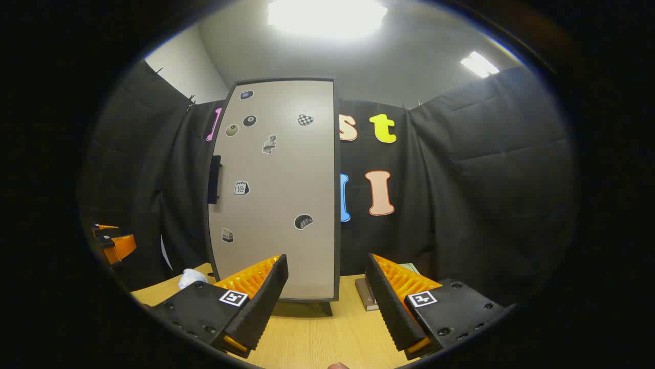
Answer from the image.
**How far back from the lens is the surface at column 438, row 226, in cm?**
66.1 centimeters

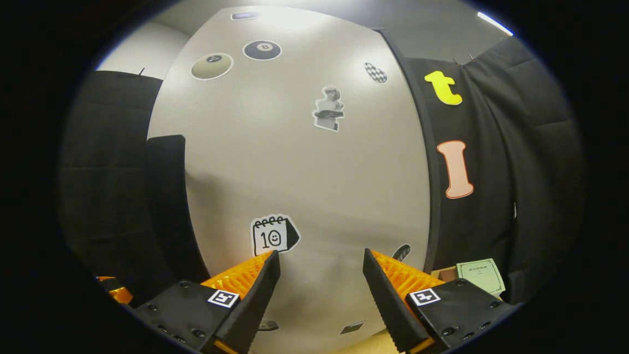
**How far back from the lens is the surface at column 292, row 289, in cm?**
13.8 centimeters

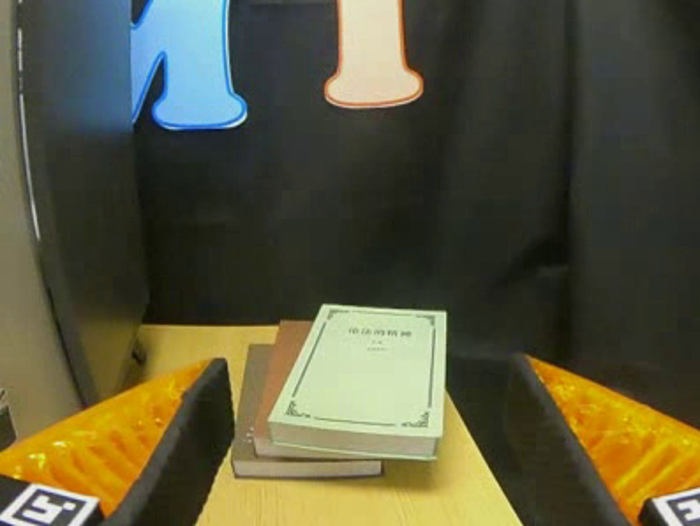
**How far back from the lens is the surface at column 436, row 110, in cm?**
80.4 centimeters

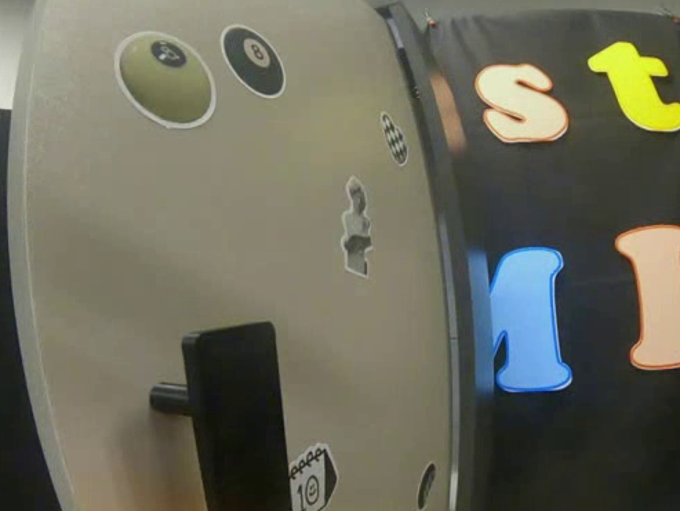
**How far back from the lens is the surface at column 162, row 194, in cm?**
12.4 centimeters

